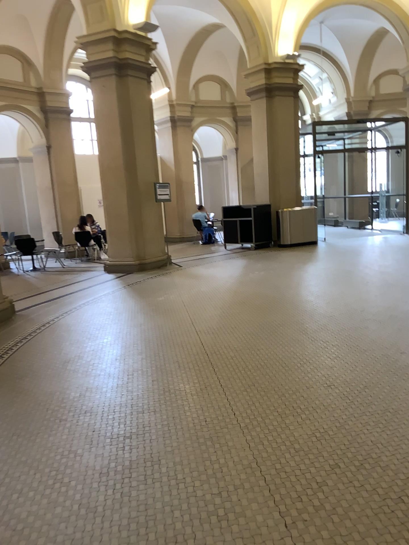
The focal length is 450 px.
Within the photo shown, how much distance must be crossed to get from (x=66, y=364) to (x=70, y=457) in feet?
5.32

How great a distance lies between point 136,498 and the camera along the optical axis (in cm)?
218

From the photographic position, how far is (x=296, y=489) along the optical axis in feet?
7.07

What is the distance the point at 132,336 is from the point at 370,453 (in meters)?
2.88

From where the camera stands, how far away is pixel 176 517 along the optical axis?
2029mm

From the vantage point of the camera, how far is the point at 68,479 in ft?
7.77

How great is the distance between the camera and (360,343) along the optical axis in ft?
13.6

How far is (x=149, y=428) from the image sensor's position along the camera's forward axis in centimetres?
284

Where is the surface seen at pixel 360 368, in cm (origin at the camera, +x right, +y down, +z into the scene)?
(121, 76, 354)

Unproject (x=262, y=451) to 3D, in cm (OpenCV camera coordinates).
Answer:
(31, 99, 249)

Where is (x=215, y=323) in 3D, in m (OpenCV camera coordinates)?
(0.11, 0.58, 4.98)

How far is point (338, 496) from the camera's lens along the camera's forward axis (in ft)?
6.87

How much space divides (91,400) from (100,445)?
67 centimetres

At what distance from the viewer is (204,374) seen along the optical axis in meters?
3.63

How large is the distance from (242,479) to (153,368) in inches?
67.5

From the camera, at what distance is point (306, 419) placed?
110 inches
